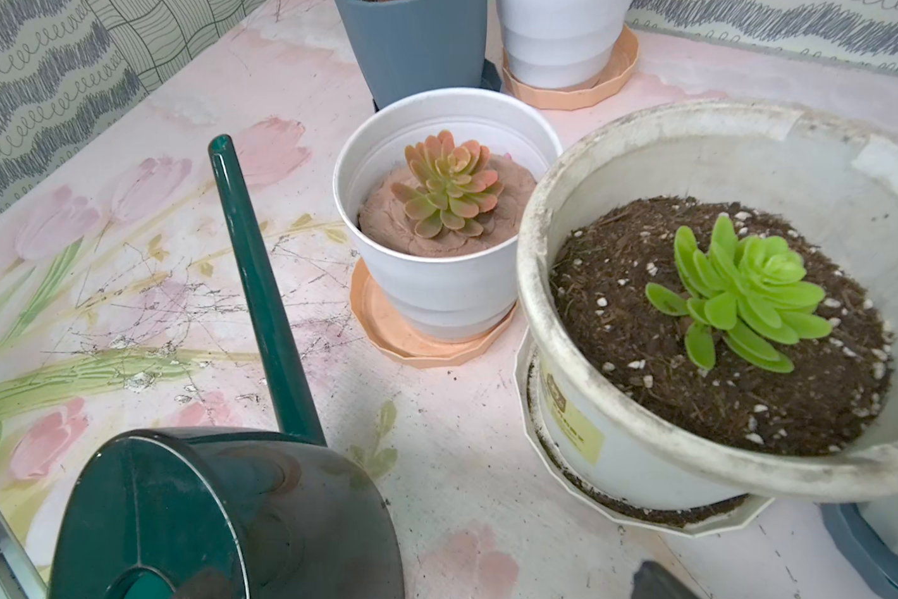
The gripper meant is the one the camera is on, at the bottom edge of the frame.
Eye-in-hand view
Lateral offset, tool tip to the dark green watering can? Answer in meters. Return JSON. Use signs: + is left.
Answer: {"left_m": 0.059}
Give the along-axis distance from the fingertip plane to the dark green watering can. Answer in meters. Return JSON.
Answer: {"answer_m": 0.042}
